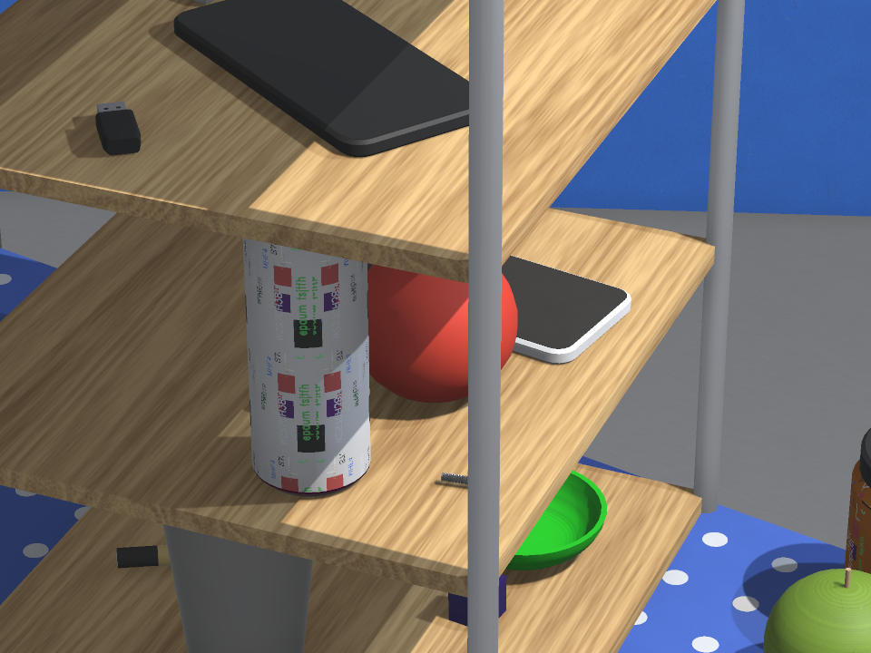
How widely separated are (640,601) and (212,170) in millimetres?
384

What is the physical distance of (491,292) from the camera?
1.170m

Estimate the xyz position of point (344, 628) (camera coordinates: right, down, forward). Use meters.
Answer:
(-0.046, 0.151, 1.479)

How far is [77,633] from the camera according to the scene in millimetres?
1476

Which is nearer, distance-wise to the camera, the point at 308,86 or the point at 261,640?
the point at 308,86

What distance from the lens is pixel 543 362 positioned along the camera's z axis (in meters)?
1.403

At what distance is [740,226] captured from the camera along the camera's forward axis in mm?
3760

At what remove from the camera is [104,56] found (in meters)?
1.338

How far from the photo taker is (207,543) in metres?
1.373

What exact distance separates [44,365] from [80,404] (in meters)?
0.040

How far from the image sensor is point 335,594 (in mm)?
1504

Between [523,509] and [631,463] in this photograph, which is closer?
[523,509]

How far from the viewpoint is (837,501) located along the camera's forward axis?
3.219 metres

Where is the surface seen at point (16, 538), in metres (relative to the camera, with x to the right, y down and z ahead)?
(-0.222, 0.112, 1.565)

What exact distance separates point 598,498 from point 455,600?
0.108 m

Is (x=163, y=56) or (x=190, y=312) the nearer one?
(x=163, y=56)

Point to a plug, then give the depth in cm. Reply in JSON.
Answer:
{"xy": [117, 129], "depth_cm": 125.6}

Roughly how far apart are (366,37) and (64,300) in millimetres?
226
